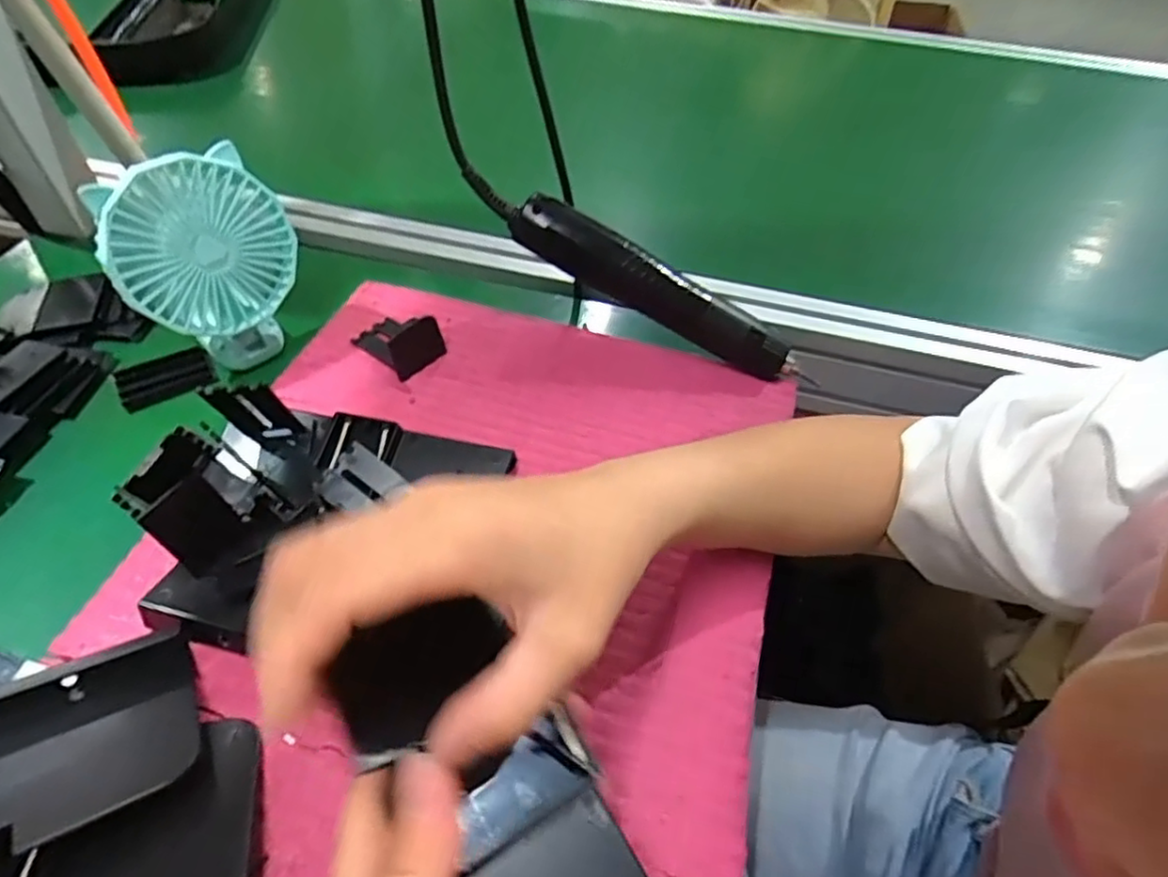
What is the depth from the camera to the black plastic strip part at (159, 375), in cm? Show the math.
Opposite edges: (118, 394), (211, 363)
Real size across the view ≈ 6.5 cm
Apparent size = √((211 − 118)² + (394 − 363)²) = 98 px
Focal length ≈ 660 px
Distance = focal length × real size / apparent size = 660 × 6.5 / 98 = 43.8 cm
